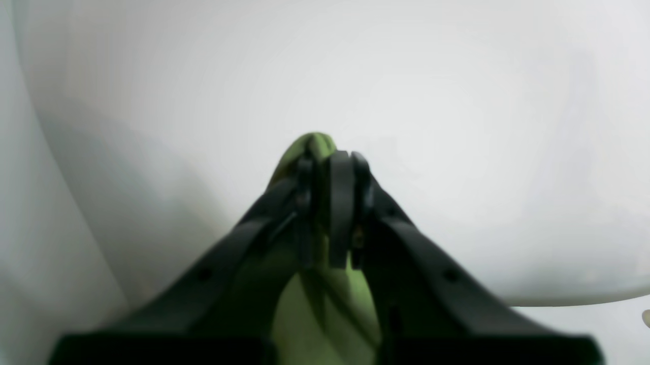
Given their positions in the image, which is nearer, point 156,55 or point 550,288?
point 156,55

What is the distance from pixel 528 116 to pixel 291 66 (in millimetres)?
392

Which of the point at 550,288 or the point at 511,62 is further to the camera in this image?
the point at 550,288

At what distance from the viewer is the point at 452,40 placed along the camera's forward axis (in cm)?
40.2

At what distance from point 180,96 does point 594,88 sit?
648 millimetres

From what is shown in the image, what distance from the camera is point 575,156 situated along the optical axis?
1.601 ft

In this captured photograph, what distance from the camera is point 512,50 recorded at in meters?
0.41

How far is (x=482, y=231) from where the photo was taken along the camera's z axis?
21.10 inches

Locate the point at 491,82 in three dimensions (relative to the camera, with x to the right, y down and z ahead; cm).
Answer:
(25.2, -16.1, 42.9)

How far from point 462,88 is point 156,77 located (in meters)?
0.45

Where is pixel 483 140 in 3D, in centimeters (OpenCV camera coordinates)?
(25.8, -7.7, 46.4)

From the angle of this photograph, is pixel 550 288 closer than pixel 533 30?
No

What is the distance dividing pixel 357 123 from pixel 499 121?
0.779 feet

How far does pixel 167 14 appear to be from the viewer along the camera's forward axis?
14.08 inches

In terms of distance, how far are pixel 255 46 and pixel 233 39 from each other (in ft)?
0.10

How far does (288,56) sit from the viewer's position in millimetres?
391

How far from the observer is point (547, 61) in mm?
422

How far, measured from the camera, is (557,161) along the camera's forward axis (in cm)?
48.9

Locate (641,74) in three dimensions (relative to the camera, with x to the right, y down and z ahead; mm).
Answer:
(504, -181, 435)

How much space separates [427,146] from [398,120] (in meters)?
0.07

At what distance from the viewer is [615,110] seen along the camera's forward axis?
45.8 centimetres
